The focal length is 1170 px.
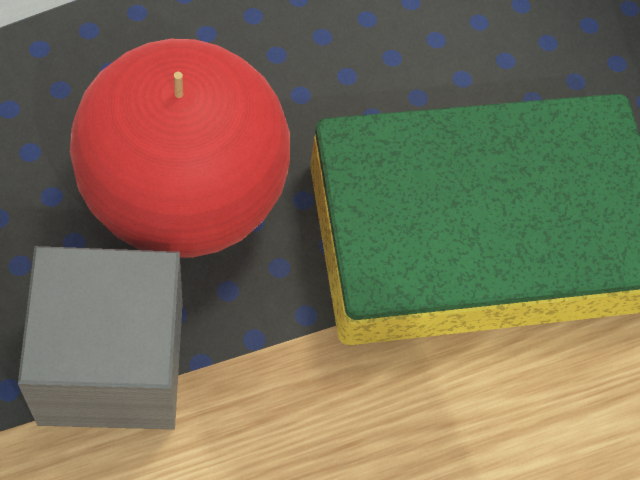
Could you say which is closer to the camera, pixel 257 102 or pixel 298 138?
pixel 257 102

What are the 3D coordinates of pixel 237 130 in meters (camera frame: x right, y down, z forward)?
(-0.025, -0.033, 0.347)

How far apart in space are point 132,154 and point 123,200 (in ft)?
0.049

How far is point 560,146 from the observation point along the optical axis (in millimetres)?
389

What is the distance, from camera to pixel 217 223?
353mm

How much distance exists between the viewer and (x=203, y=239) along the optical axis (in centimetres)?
35.7

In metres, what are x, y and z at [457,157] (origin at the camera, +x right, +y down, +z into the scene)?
(0.045, -0.027, 0.384)

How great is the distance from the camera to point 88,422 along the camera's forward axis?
35.9cm

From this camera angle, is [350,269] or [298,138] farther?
[298,138]

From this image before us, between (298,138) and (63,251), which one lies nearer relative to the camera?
(63,251)

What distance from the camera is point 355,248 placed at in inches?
14.43

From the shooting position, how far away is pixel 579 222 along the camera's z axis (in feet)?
1.238

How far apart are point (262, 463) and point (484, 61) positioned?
17.4cm

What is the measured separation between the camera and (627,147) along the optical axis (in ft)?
1.283

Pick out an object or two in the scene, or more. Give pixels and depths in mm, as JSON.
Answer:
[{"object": "block", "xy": [102, 338], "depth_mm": 333}]

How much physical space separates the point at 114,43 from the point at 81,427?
0.476 ft

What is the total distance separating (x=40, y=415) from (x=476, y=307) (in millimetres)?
139

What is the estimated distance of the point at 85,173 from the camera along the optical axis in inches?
13.93
